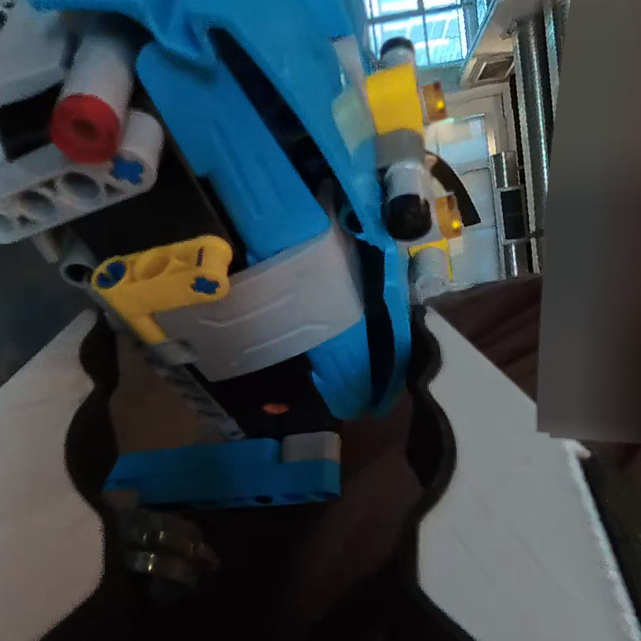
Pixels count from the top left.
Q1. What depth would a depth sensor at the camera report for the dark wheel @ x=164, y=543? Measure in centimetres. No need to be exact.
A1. 14

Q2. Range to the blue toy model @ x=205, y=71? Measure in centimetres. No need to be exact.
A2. 8

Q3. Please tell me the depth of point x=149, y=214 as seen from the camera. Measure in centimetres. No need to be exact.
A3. 10

